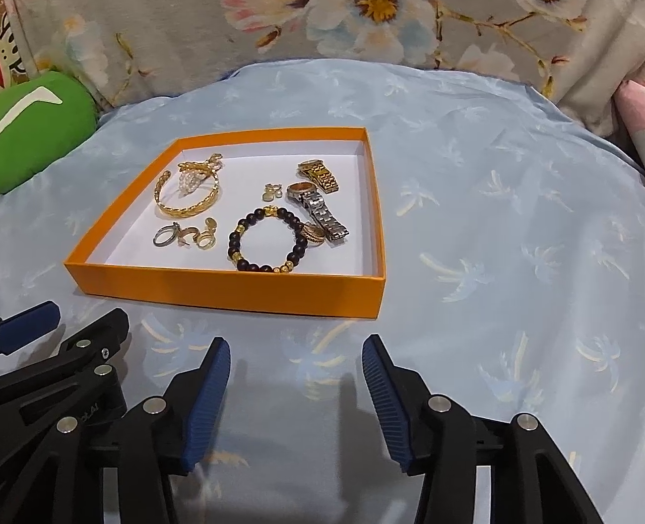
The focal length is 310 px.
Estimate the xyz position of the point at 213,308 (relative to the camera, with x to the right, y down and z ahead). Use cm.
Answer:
(-6.3, 2.7, 17.3)

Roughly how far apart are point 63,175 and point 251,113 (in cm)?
32.5

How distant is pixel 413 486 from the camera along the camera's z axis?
0.101 m

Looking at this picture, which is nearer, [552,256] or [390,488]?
[390,488]

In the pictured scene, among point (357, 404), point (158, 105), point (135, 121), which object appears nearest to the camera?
point (357, 404)

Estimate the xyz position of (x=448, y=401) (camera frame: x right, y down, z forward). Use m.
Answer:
(0.036, 0.038, 0.076)

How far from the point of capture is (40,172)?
0.394m

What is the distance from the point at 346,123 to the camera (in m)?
0.374

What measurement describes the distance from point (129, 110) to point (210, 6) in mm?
263

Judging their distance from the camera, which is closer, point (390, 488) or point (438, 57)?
point (390, 488)

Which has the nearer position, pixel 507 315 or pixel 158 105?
pixel 507 315

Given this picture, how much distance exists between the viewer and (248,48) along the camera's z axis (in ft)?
1.494

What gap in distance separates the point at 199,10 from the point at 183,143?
1.060 feet

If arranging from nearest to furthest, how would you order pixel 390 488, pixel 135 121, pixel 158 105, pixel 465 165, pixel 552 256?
1. pixel 390 488
2. pixel 552 256
3. pixel 465 165
4. pixel 135 121
5. pixel 158 105

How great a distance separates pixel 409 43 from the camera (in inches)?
16.77

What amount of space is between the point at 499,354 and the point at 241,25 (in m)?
0.584

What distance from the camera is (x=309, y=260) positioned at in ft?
0.657

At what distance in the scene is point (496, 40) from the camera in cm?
37.6

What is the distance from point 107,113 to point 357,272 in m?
0.694

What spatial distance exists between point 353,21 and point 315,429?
1.811 feet

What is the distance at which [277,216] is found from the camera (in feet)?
0.771

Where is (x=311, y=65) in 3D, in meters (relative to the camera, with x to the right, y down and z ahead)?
(-0.012, -0.325, 0.444)

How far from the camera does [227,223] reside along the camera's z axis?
233 mm
